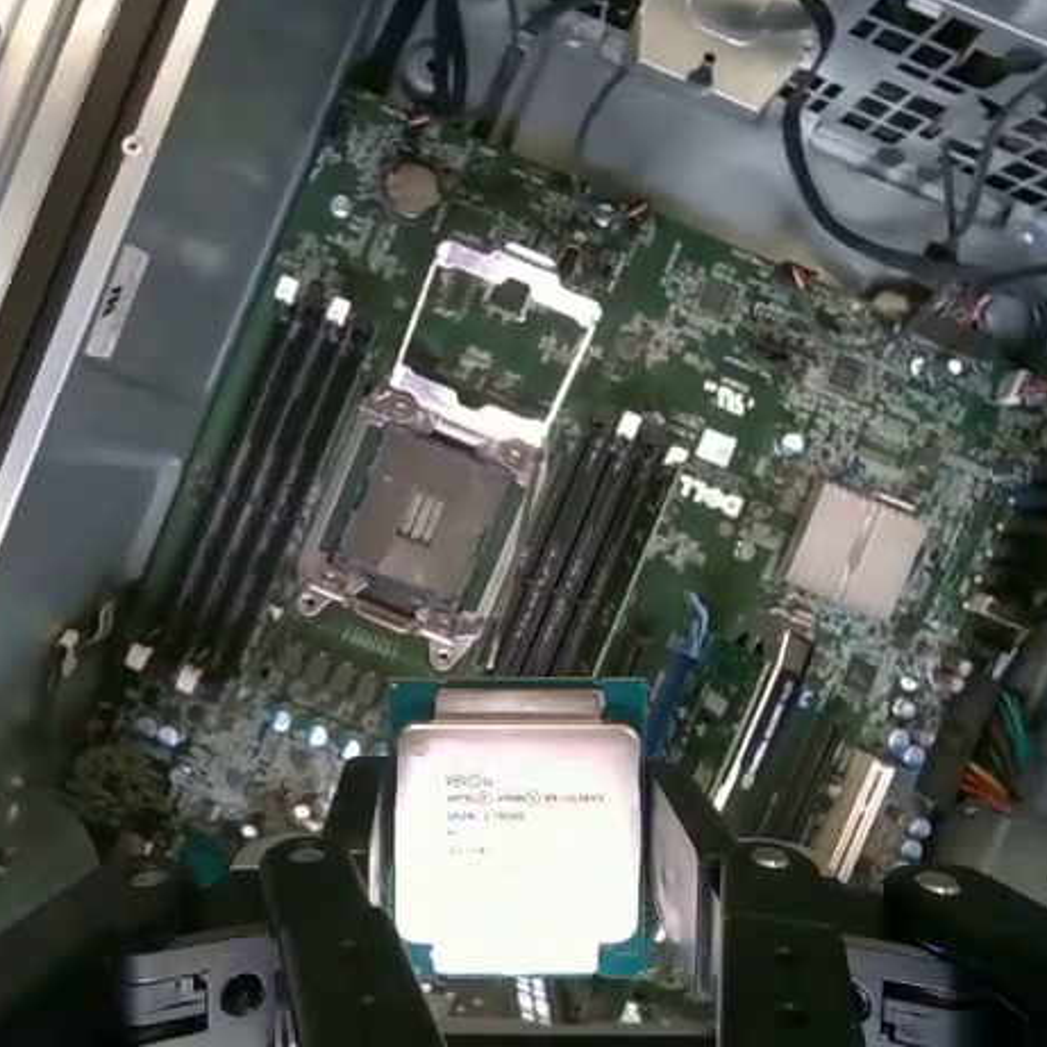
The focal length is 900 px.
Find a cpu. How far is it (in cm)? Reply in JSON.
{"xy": [516, 846], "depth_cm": 15.2}
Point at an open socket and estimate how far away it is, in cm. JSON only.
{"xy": [414, 514], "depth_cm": 34.3}
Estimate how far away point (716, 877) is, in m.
0.115
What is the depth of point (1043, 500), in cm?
33.7
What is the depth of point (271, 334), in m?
0.340
